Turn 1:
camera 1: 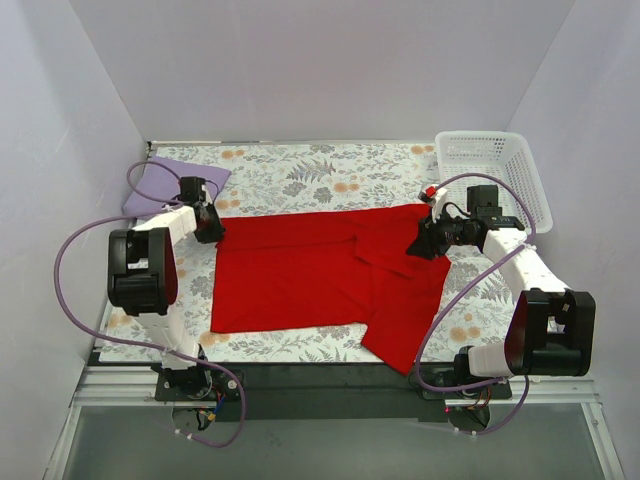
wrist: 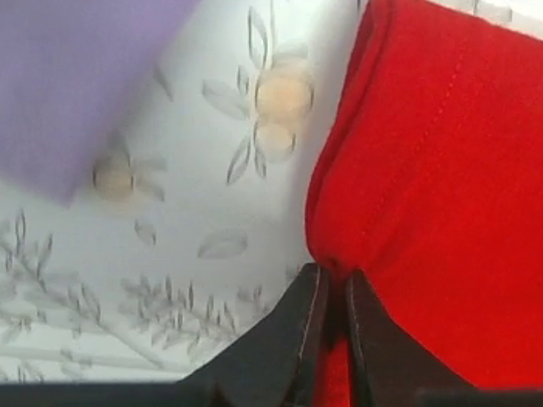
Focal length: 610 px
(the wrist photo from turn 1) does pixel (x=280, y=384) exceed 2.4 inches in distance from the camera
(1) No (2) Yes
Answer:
2
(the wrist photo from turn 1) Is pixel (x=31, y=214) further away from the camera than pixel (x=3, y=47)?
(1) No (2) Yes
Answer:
2
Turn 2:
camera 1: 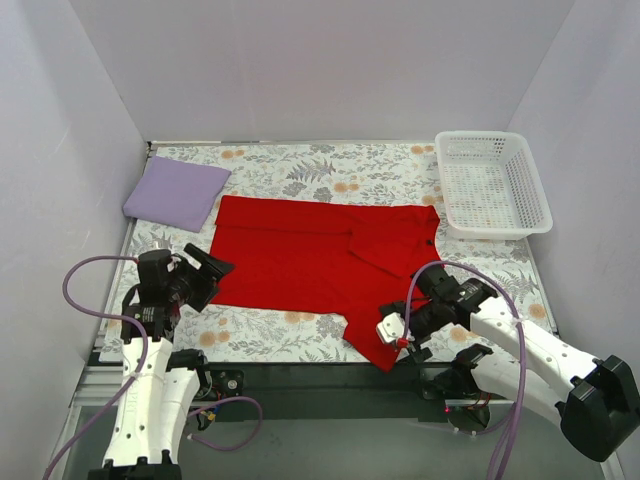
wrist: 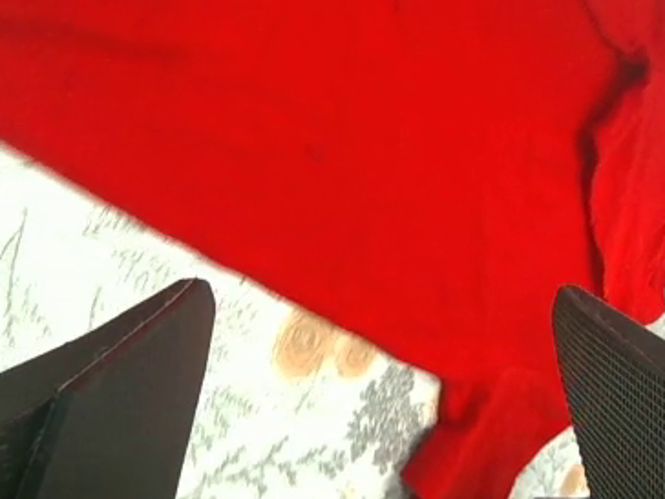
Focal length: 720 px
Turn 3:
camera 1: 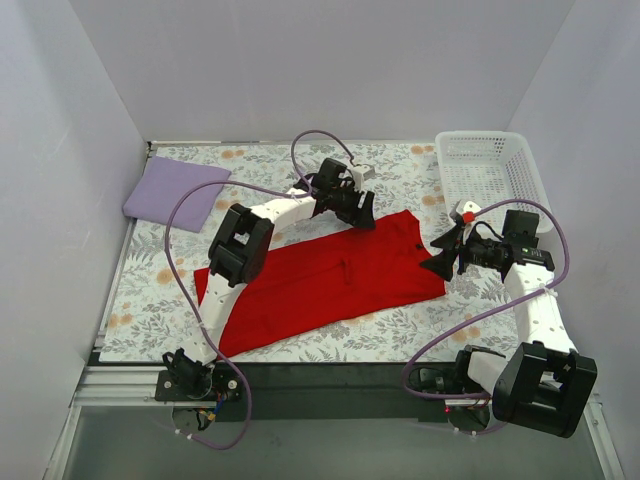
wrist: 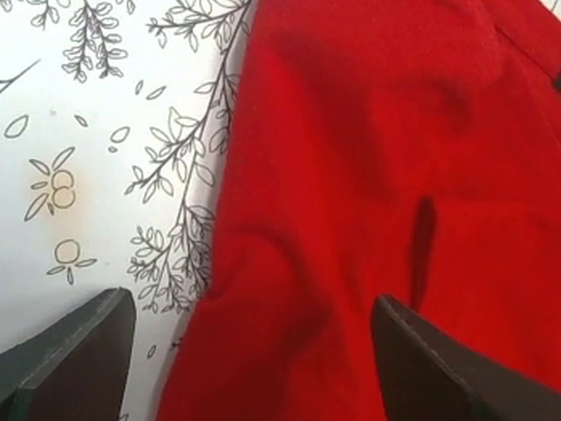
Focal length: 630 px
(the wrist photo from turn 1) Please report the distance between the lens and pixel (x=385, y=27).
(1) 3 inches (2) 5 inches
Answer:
2
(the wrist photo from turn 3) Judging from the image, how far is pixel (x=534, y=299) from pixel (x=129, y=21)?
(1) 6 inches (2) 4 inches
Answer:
1
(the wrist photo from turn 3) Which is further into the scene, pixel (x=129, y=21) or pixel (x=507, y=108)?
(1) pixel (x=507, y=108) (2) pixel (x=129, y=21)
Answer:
1
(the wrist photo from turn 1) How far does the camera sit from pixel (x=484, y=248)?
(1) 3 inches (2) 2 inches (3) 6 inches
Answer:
3
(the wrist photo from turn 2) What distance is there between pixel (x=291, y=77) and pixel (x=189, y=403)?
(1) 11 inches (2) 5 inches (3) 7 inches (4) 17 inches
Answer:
3
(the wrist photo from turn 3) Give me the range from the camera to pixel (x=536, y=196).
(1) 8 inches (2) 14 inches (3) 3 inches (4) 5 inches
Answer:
1
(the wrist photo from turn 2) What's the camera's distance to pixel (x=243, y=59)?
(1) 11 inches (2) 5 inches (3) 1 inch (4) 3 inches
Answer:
1
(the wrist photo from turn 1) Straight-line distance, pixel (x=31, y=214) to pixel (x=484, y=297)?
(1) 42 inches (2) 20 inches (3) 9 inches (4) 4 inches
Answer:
4
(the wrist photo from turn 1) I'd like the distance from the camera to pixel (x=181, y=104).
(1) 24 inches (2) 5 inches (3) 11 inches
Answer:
2
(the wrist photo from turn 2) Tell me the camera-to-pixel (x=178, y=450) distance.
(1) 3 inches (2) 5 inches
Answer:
2
